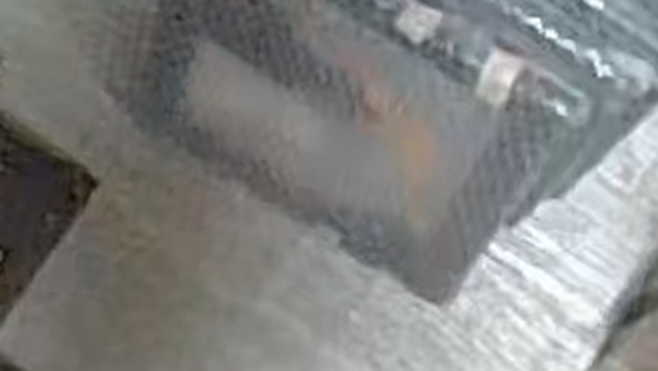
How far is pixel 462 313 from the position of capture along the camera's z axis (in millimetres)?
1102

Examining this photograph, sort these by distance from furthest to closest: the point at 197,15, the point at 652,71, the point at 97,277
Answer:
the point at 97,277, the point at 197,15, the point at 652,71

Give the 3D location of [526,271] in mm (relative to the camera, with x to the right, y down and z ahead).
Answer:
(137, 60, 1098)

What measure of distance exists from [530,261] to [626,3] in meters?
0.283

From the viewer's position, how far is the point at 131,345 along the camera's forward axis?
109.4 centimetres

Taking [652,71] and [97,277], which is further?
[97,277]

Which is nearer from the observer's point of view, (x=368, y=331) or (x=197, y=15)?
(x=197, y=15)

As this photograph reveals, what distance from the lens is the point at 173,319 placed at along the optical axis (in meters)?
1.096

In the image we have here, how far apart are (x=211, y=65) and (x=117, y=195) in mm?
129

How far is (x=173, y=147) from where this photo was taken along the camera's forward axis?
42.79 inches

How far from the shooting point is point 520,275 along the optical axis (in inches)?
43.26

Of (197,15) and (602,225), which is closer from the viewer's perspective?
(197,15)

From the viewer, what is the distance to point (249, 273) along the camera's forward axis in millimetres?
1097

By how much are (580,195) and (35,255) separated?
37.5cm

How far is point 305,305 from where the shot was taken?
3.612 feet

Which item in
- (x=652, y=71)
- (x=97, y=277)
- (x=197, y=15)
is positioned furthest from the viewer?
(x=97, y=277)

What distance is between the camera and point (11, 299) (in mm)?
1074

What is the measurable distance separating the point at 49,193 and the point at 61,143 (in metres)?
0.050

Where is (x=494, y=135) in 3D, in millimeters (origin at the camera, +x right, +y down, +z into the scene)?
(97, -29, 926)

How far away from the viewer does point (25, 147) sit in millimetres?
1051

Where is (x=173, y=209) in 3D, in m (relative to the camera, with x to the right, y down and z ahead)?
(-0.106, 0.016, 1.087)

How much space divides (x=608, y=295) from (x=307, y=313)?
20.8 cm

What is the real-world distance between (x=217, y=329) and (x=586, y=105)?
343mm
